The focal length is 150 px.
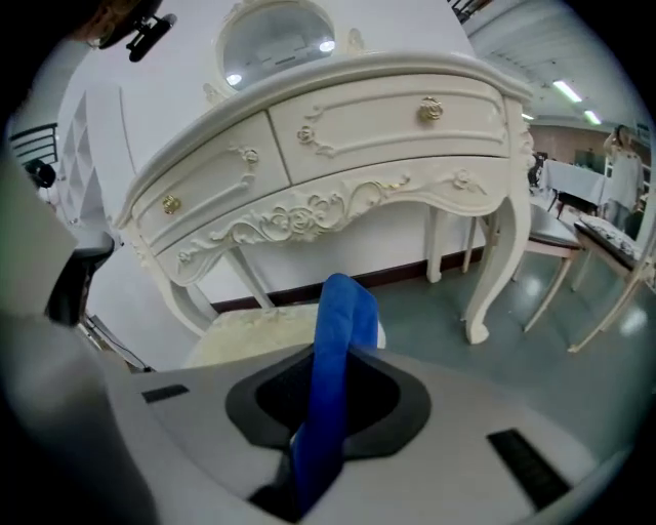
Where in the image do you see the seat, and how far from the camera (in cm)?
(251,327), 23.9 cm

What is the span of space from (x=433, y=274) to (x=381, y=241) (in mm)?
313

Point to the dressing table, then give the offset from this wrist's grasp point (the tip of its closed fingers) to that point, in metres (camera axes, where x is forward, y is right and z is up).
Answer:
[338, 154], offset (0.073, 0.017, 0.202)

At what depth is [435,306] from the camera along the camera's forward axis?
0.635 m

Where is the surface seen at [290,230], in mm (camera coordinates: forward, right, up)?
(232, -63, 56)

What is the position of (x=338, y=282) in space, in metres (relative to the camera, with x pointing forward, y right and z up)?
(0.119, 0.006, -0.013)

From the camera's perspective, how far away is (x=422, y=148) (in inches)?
6.28

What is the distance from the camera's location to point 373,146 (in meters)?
0.170

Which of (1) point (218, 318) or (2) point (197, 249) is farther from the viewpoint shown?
(1) point (218, 318)

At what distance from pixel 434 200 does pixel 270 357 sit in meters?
0.266

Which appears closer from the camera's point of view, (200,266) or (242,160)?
(242,160)

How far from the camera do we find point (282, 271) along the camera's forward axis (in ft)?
2.633

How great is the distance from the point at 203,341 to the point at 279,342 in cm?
18.3

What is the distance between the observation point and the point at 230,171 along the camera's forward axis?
0.611 ft

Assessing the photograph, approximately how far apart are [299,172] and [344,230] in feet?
1.647

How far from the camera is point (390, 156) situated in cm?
17.5

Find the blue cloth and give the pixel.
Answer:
[334, 359]

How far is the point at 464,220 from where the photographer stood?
0.634 meters

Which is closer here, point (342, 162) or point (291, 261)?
point (342, 162)

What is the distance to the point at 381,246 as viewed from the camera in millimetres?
730
